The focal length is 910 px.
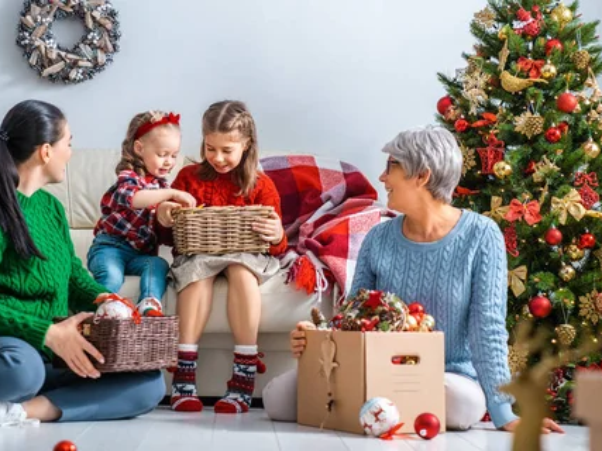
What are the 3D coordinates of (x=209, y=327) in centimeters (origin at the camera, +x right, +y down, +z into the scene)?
(-29, 32, 284)

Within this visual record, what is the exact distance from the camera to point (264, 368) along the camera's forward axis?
2863 millimetres

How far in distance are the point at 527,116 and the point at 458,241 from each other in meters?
0.84

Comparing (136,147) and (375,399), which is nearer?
(375,399)

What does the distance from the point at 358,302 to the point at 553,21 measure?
1.45 meters

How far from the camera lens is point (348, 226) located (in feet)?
10.2

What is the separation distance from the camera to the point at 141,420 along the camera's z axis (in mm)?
2373

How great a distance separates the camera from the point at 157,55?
409cm

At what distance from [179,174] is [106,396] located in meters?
0.98

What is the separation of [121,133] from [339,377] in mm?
2168

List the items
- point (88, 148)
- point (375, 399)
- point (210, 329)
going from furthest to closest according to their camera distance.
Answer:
point (88, 148) > point (210, 329) > point (375, 399)

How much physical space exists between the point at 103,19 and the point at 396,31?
132 centimetres

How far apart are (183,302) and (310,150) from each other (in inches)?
57.0

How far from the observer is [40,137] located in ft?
7.58

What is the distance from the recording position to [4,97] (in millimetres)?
4037

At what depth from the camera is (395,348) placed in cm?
218

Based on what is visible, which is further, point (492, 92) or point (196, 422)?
point (492, 92)

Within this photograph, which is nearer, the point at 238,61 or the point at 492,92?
the point at 492,92

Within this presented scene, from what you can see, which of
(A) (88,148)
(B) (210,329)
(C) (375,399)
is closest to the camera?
(C) (375,399)

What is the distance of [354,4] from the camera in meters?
4.13

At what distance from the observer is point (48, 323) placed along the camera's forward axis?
220cm

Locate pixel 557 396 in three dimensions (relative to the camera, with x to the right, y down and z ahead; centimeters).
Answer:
(79, 53, 284)

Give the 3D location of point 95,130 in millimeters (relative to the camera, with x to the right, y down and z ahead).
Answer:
(-927, -429, 4045)
